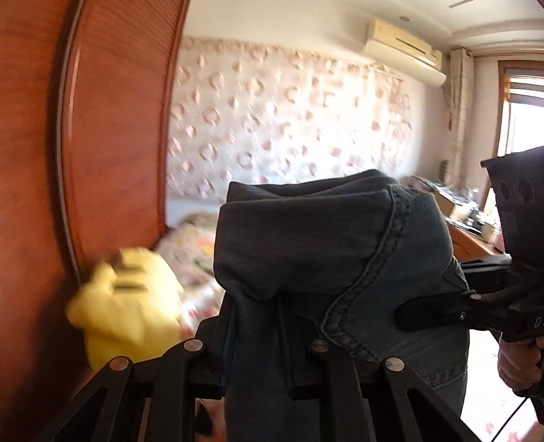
**Question:** depth check: the yellow plush toy located at (128, 311) vs the blue denim jeans located at (303, 259), which is farther
**Answer:** yellow plush toy

**Question:** between the spot at (309, 242) and the patterned curtain located at (283, 132) which is further from camera
**Answer:** patterned curtain located at (283, 132)

**Question:** Give the 3D distance separating the blue denim jeans located at (303, 259) and the patterned curtain located at (283, 132). Use m. Number only.
**Answer:** 2.076

**Question:** Please tell me the depth of the spot at (422, 163) as seen from the camera. Use m. Number only.
**Answer:** 2.175

**Question:** what depth is the spot at (201, 368) at
Use m. Number only.
**Answer:** 0.072

